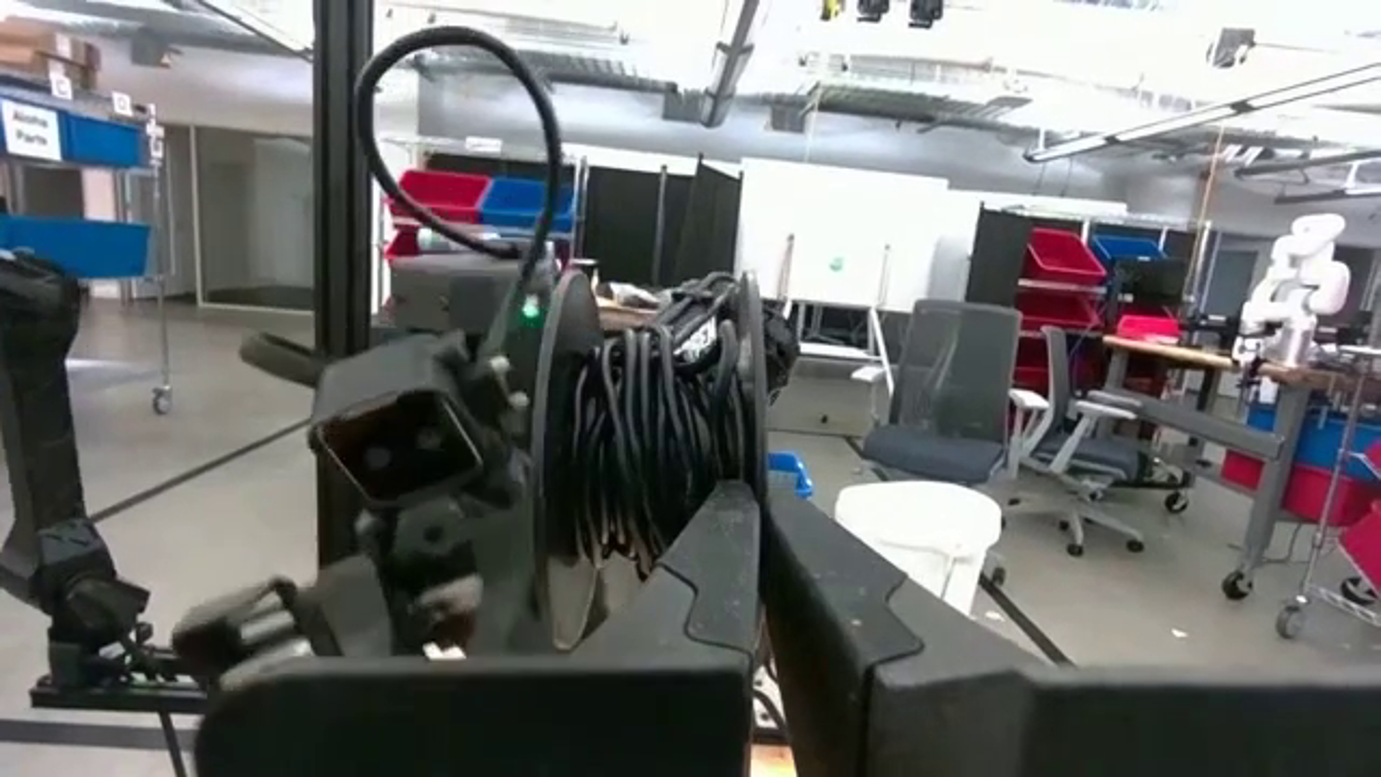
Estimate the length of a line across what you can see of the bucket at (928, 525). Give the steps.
True size ≈ 36.5 cm
Opposite edges: (864, 484), (984, 560)
Size in pixels = √((984 − 864)² + (560 − 484)²) = 142 px
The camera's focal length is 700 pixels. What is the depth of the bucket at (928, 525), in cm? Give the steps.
Depth = focal length × true size ÷ size in pixels = 700 × 36.5 ÷ 142 = 179.9 cm
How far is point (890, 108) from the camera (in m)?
5.461
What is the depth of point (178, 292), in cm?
558.1
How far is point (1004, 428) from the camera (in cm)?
289.1
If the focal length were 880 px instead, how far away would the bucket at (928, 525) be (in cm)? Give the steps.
Depth = focal length × true size ÷ size in pixels = 880 × 36.5 ÷ 142 = 226.2 cm
